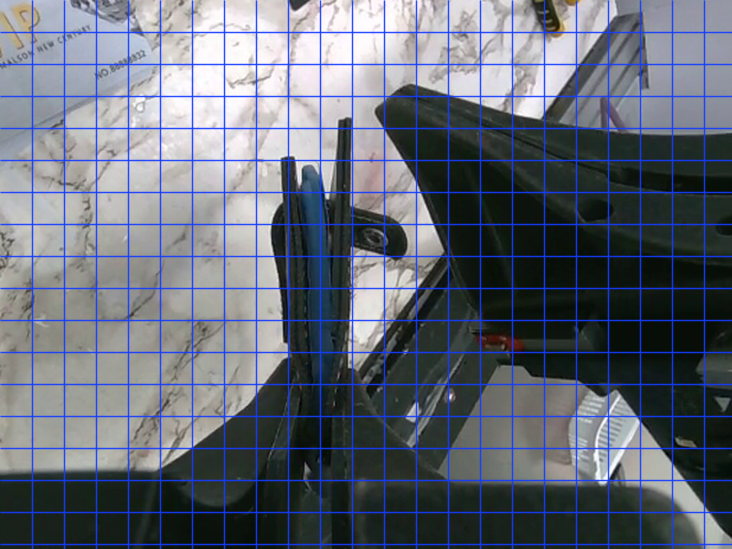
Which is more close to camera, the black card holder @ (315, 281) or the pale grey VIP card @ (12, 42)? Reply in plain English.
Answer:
The black card holder, I think.
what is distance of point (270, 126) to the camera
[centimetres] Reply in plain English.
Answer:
About 30.1 cm from the camera.
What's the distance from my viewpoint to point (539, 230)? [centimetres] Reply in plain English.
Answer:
Maybe 18.4 cm.
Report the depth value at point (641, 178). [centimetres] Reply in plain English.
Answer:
Estimated at 16.1 cm.
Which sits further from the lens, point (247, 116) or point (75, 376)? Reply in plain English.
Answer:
Farther: point (247, 116)
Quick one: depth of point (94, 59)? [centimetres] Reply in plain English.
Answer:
I'd say 22.3 cm.
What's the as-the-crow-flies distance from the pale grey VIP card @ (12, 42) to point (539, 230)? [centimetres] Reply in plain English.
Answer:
~19.5 cm
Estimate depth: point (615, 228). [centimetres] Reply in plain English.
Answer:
14.9 cm from the camera.
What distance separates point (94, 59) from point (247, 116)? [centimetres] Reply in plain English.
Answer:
Estimated: 8.1 cm.
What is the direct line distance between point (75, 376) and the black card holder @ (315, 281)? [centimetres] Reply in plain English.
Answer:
Best guess: 16.7 cm.
